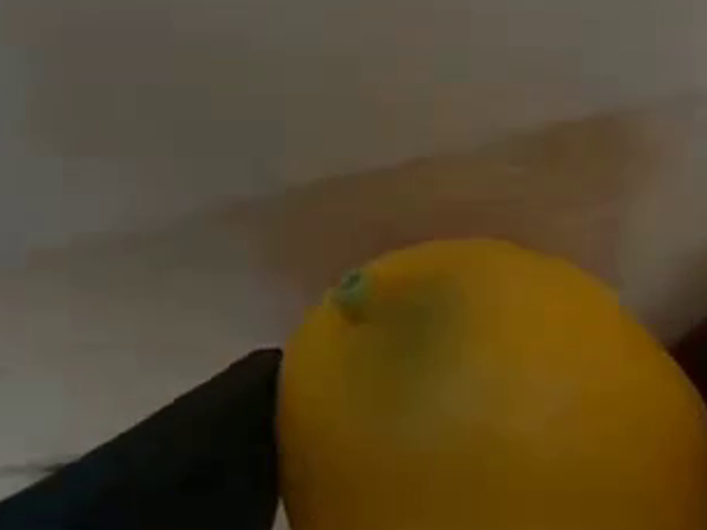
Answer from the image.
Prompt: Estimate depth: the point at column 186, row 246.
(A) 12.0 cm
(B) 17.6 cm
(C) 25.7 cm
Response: A

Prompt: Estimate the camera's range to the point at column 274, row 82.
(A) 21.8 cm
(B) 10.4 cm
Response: B

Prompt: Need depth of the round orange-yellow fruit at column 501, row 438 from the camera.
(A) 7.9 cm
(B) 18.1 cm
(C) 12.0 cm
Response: A

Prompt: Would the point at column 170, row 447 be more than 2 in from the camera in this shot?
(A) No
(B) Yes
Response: B

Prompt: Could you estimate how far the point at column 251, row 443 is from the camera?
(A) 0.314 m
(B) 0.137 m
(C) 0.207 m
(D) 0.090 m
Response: D

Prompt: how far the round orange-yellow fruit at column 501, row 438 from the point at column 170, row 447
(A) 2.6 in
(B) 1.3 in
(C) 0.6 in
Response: B

